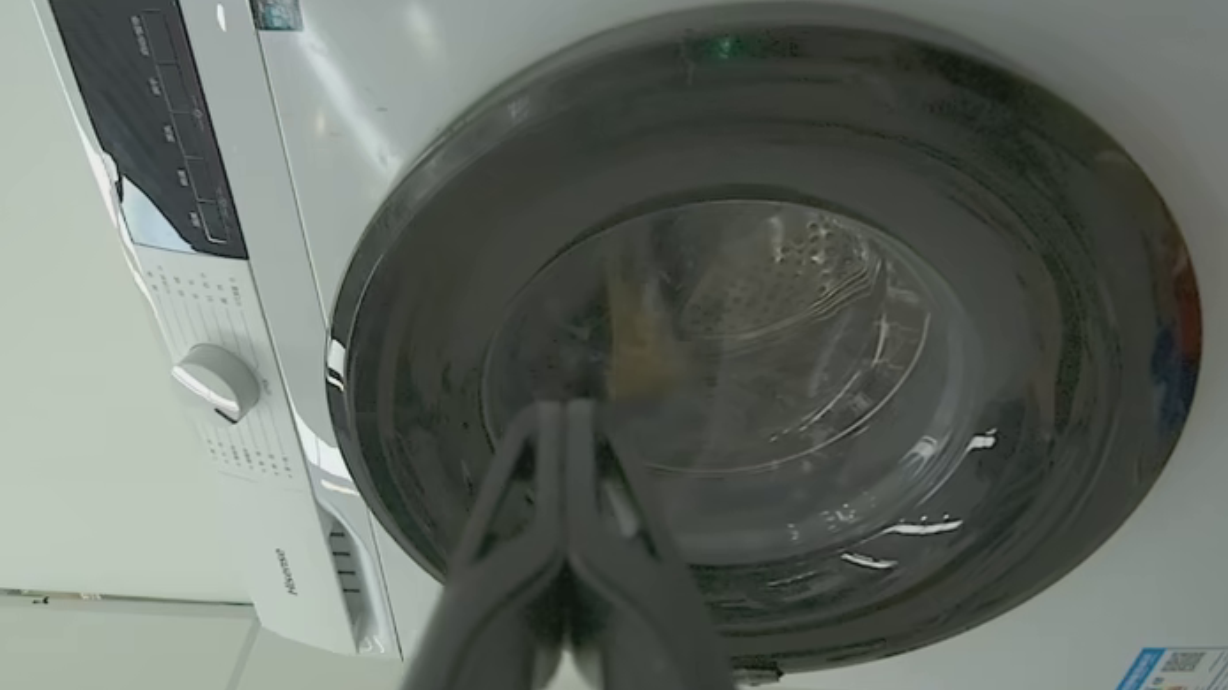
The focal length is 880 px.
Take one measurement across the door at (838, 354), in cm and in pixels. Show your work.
Physical size ~ 45.1 cm
Endpoints: (383, 208), (1164, 459)
Size in the image = sqrt((1164 - 383)**2 + (459 - 208)**2) = 820 px
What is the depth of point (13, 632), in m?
1.69
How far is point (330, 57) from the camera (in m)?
0.43
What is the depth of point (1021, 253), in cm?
43.0
